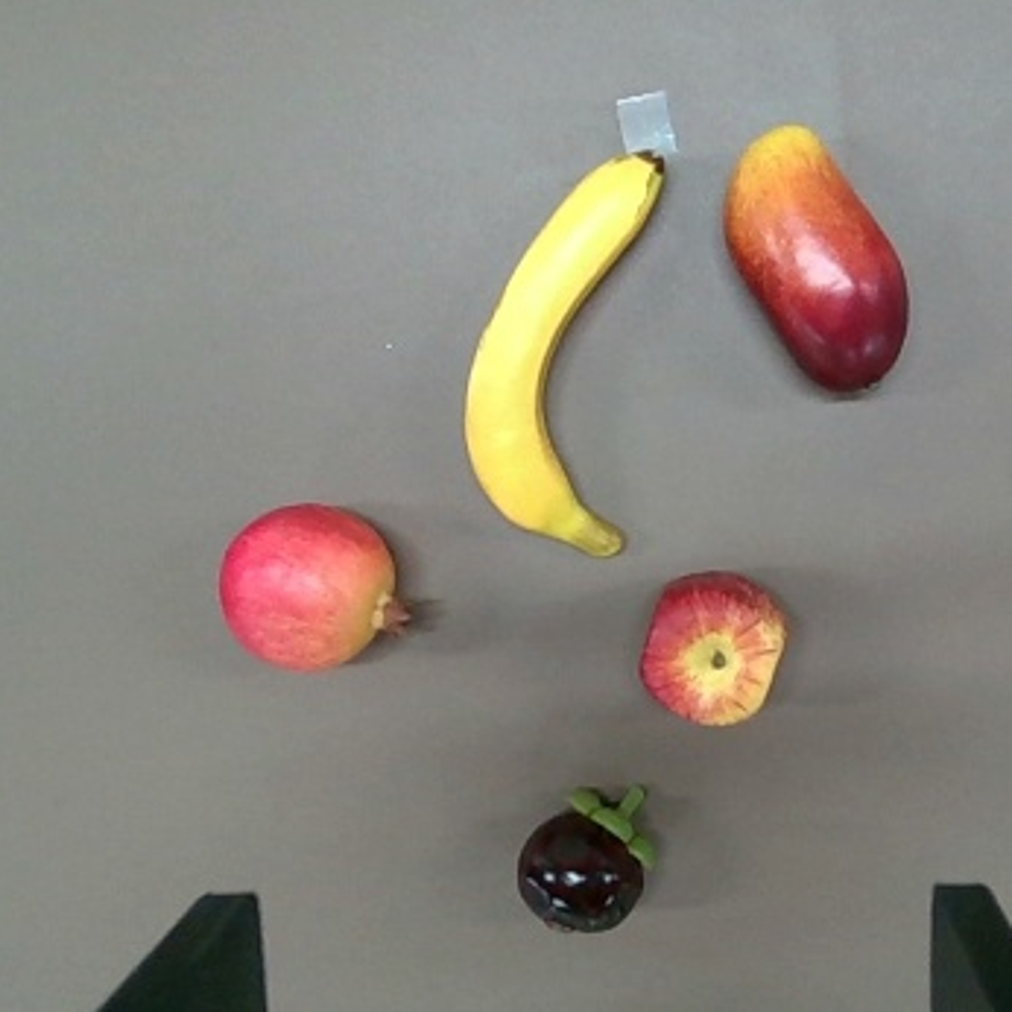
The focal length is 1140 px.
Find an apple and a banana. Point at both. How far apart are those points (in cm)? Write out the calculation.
Apple: pixel (715, 633), depth ≈ 50.2 cm
Banana: pixel (522, 472), depth ≈ 52.3 cm
Gap across the image ≈ 11.3 cm
Depth gap = 52.3 − 50.2 = 2.1 cm
Total distance = √(gap across the image² + depth gap²) = √(11.3² + 2.1²) = 11.5 cm
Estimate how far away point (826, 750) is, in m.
0.57
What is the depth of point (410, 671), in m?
0.57
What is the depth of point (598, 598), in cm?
56.4
